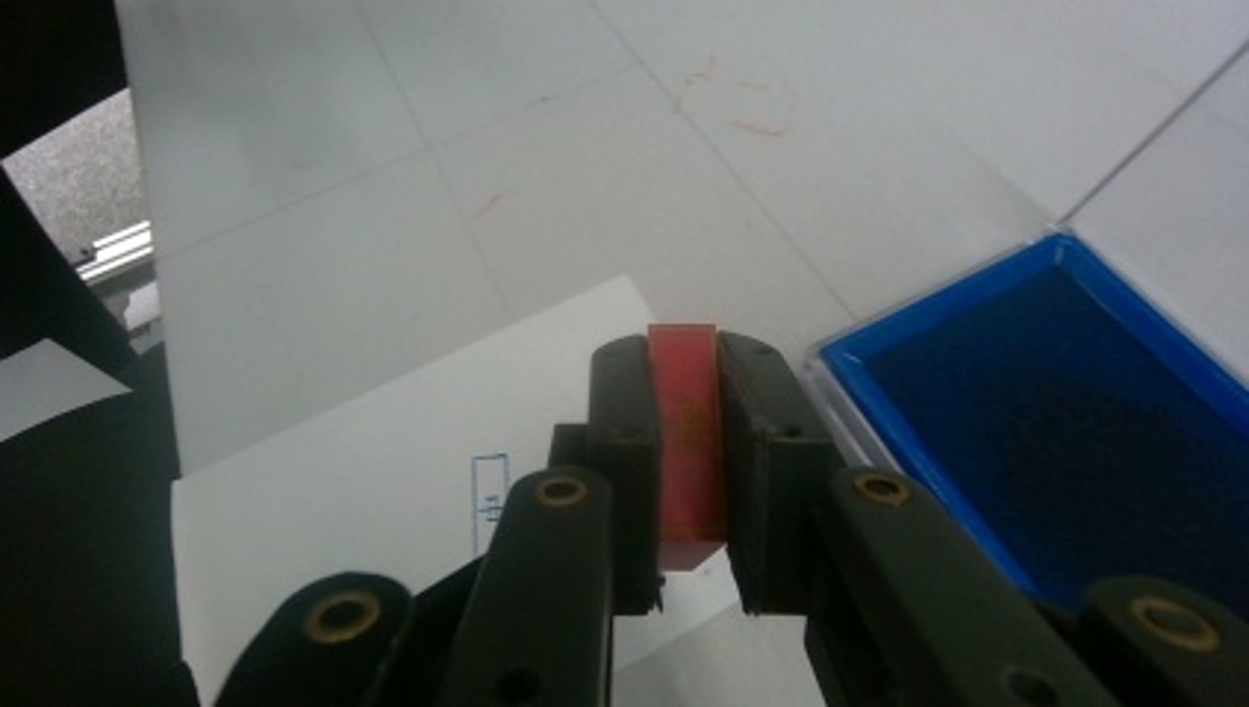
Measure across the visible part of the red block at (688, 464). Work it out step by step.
Actual span ≈ 4.0 cm
Opposite edges: (681, 324), (694, 568)
Span in the image = √((694 - 681)² + (568 - 324)²) = 244 px
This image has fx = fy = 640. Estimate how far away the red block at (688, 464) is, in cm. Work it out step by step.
Depth = focal length × actual span / span in the image = 640 × 4.0 / 244 = 10.5 cm
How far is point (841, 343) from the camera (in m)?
0.170
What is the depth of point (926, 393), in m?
0.162
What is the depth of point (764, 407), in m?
0.082
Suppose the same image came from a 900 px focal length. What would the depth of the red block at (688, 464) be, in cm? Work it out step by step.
Depth = focal length × actual span / span in the image = 900 × 4.0 / 244 = 14.8 cm
